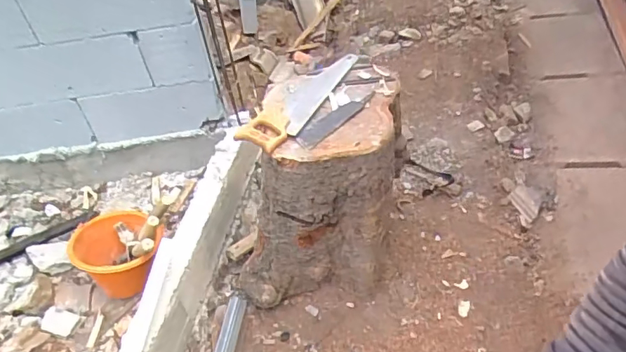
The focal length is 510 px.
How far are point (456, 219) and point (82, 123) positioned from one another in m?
1.339

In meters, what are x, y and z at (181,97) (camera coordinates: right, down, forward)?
(-0.446, -0.265, 1.710)

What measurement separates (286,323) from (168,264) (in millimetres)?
398

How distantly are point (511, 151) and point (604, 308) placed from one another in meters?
1.729

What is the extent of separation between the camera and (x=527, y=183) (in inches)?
75.04

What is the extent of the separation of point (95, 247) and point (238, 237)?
448mm

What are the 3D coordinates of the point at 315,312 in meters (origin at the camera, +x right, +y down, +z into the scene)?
(0.007, 0.407, 1.516)

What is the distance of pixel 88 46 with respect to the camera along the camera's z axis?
1549mm

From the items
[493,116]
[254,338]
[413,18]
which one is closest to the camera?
[254,338]

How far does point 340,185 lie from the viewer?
1.214m

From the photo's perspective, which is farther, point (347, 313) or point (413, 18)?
point (413, 18)

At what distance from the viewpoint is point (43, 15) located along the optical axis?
147.9 cm

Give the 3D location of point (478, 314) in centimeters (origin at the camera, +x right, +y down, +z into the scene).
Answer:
(47.8, 39.9, 146.7)

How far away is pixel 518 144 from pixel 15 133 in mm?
1911

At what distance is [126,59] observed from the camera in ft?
5.230

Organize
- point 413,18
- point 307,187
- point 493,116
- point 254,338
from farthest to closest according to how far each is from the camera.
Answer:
point 413,18 → point 493,116 → point 254,338 → point 307,187

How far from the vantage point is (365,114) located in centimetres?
126.1

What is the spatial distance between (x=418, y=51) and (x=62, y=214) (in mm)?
1728

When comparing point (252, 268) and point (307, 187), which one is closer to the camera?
point (307, 187)

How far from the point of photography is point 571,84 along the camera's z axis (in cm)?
239.4

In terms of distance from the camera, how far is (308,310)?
1.523 metres

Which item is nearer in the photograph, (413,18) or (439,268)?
(439,268)

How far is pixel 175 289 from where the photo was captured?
4.294 feet
